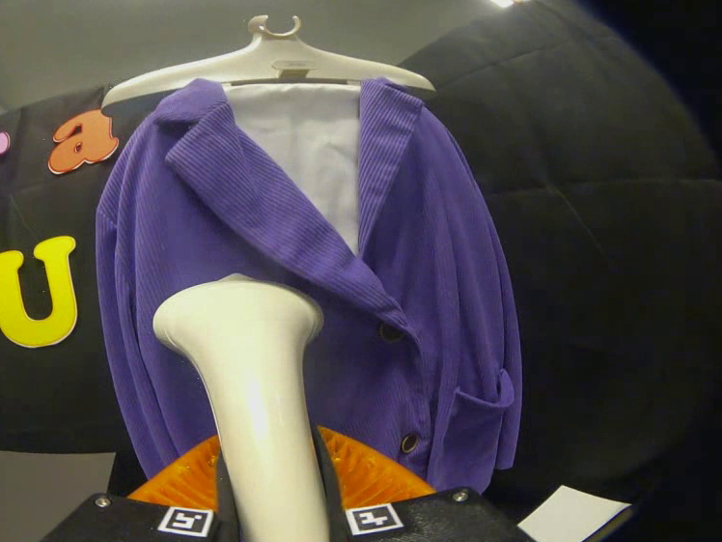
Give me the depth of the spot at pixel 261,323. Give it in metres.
0.141
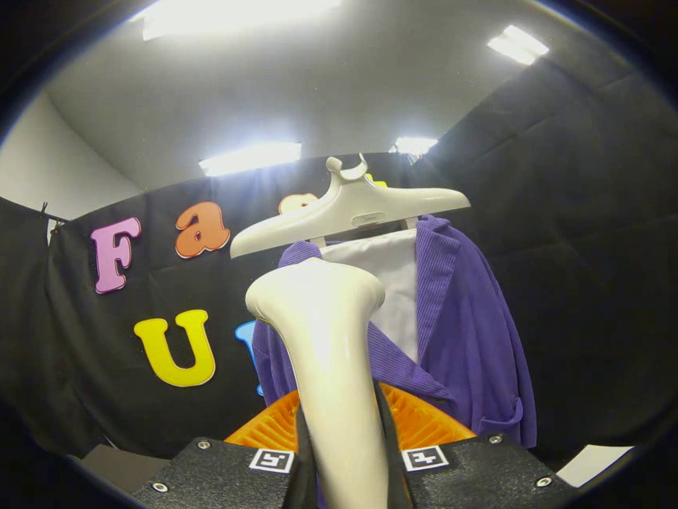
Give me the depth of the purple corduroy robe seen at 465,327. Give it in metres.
0.315
